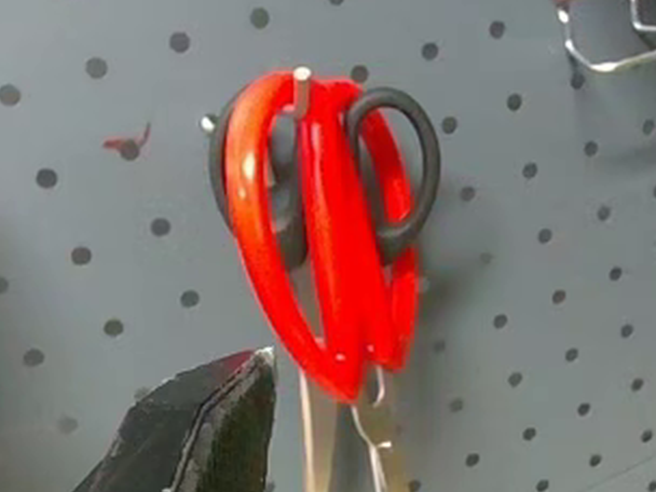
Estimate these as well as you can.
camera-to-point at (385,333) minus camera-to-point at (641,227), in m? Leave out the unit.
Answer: -0.077
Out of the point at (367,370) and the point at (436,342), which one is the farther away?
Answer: point at (436,342)
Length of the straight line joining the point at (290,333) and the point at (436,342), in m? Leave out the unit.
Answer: 0.107
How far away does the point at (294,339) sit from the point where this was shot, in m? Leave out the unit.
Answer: 0.201
